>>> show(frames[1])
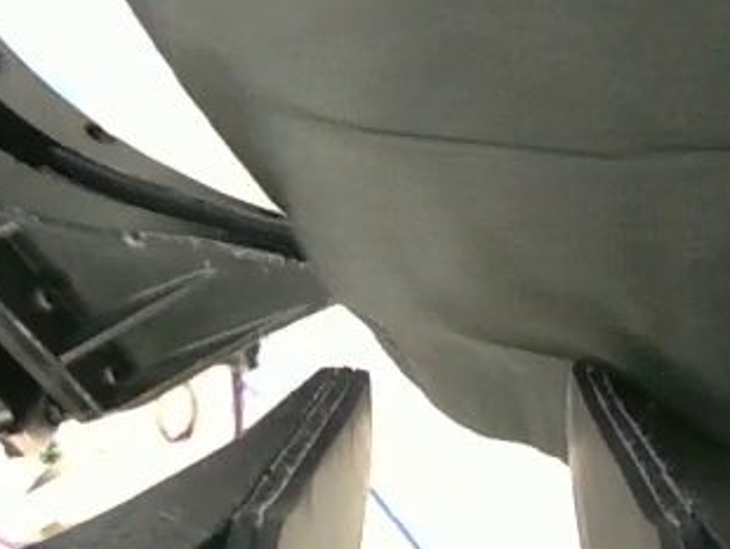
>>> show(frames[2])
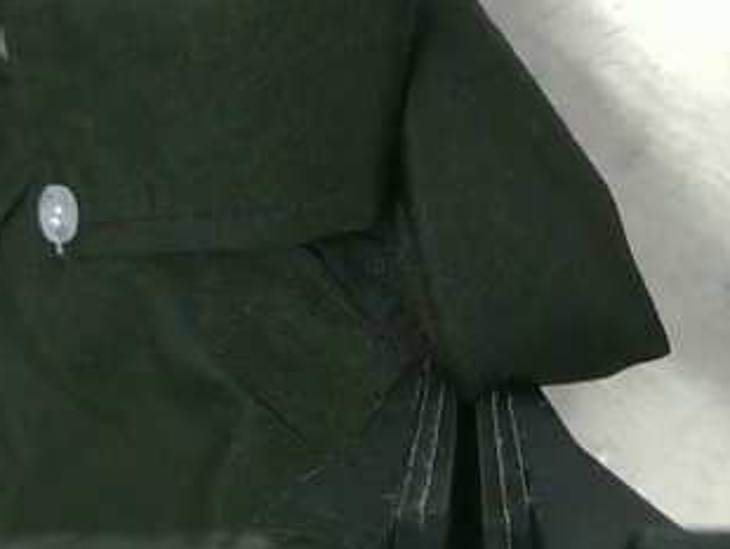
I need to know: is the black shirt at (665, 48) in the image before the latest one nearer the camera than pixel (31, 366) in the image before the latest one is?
Yes
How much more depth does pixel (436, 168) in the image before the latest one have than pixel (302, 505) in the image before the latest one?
About 4.4 centimetres
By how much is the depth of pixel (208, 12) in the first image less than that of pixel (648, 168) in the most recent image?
3.8 centimetres
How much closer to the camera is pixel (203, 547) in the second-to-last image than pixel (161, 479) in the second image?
16.3 centimetres
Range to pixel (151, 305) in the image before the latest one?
About 25.1 centimetres
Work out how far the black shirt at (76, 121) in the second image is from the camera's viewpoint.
About 22.1 centimetres
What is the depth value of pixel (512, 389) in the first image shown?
About 16.4 centimetres
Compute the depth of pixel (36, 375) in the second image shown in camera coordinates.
About 25.5 centimetres
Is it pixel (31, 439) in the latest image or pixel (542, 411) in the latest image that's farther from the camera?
Pixel (31, 439) in the latest image
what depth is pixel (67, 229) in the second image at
About 23.3 centimetres
